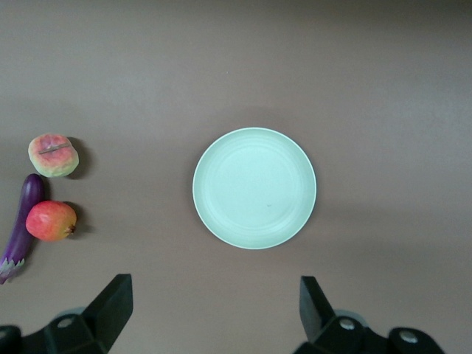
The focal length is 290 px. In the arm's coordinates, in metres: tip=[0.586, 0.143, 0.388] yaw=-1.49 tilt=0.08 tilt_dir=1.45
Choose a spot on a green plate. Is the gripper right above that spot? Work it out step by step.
Green plate: pixel (254, 189)
Going straight down, the gripper lands at: (245, 188)
Offset right in the picture ~ 0.018 m
Offset up in the picture ~ 0.000 m
Picture right, in the arm's axes = (cos(yaw), sin(yaw)) = (cos(-1.49), sin(-1.49)) = (0.081, -0.997)
Picture up, in the arm's axes = (-sin(yaw), cos(yaw)) = (0.997, 0.081)
Move = offset right * picture right + offset up * picture up = 0.018 * (0.081, -0.997) + 0.000 * (0.997, 0.081) = (0.001, -0.018) m
New position = tip + move = (0.586, 0.143) + (0.001, -0.018) = (0.587, 0.125) m
Distance to move = sqrt(0.001**2 + (-0.018)**2) = 0.018 m
Lined up (within 0.02 m)? 0.018 < 0.02, so yes
